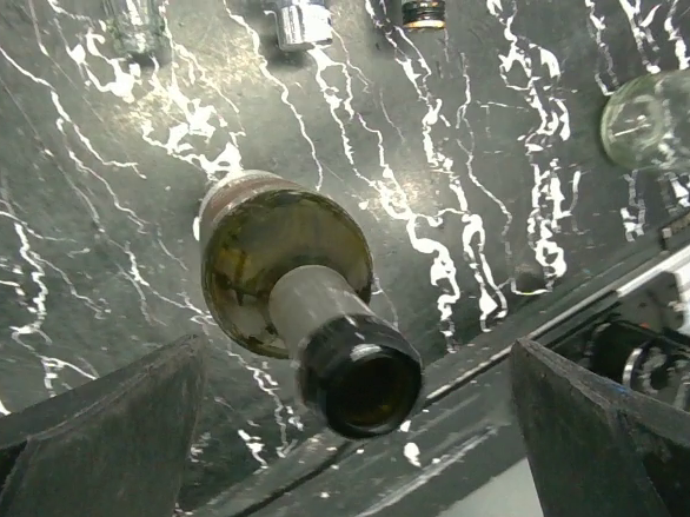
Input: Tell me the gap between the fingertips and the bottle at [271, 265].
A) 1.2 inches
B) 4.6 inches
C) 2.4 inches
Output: C
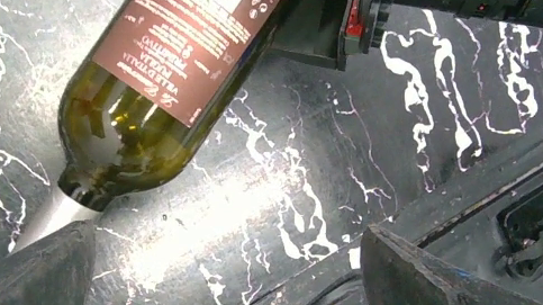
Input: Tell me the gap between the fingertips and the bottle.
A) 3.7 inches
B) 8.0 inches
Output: A
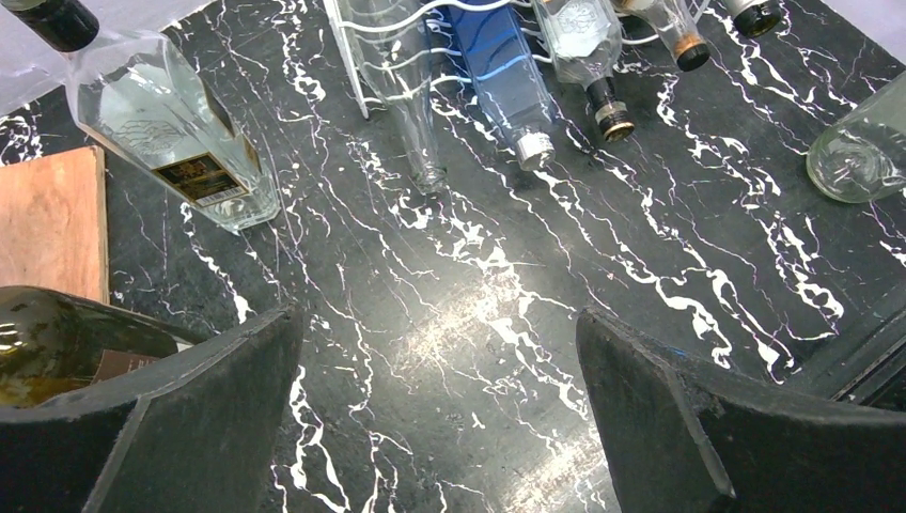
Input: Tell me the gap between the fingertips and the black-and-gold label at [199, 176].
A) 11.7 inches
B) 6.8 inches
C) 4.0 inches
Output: A
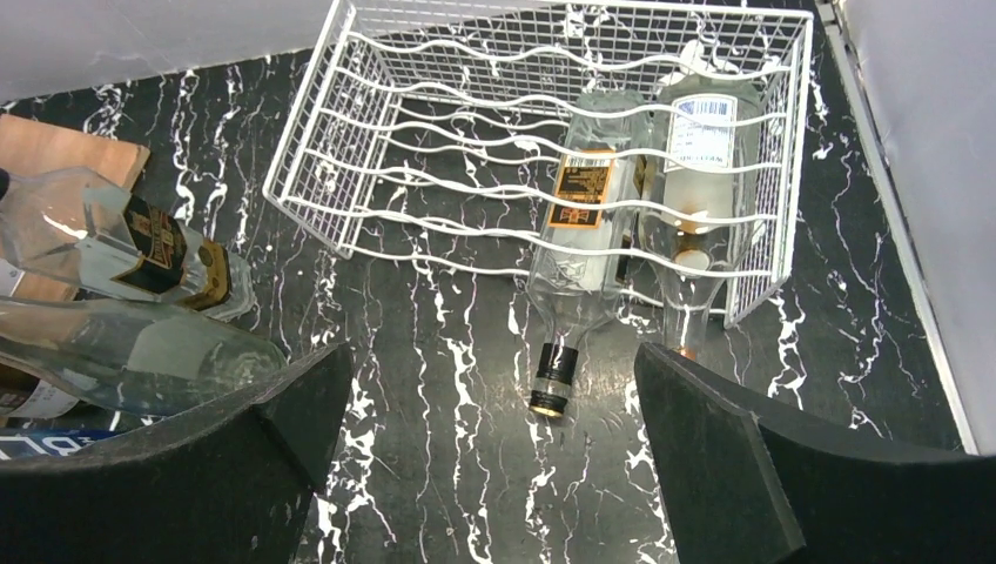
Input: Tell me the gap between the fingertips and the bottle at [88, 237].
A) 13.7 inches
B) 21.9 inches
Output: A
